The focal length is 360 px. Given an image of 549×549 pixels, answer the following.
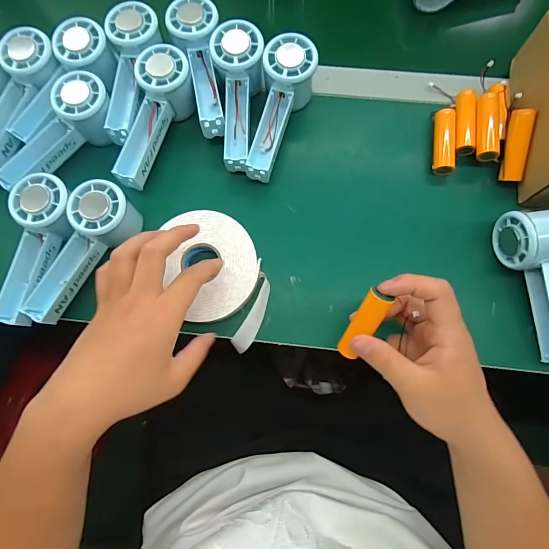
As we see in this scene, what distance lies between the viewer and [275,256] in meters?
0.393

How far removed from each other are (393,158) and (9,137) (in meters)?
0.437

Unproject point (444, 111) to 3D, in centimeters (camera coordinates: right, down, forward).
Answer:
(19.0, -18.3, 40.3)

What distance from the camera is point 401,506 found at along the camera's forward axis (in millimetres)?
403

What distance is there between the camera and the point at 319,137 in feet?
1.388

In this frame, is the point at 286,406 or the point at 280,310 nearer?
the point at 280,310

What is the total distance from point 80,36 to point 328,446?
68.3 centimetres

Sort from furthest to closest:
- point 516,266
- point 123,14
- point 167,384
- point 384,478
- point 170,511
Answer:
point 384,478, point 170,511, point 123,14, point 516,266, point 167,384

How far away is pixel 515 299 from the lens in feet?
1.225

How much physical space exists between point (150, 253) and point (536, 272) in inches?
14.36

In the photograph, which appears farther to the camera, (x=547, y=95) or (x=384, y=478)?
(x=384, y=478)

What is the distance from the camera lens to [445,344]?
11.07 inches

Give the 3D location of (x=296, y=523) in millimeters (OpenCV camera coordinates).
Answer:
(21, 245, 351)

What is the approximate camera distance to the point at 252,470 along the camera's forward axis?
1.362 ft

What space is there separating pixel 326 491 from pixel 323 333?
0.180 meters

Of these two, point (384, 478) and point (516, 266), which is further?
point (384, 478)

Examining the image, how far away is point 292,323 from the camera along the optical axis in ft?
1.220

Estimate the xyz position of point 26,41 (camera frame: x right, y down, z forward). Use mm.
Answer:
(-274, -257, 391)

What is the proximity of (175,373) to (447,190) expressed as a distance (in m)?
0.343

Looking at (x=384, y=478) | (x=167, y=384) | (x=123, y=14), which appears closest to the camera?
(x=167, y=384)

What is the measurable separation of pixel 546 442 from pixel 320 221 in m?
1.161

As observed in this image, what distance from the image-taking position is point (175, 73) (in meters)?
0.376

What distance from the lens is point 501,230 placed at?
14.47 inches
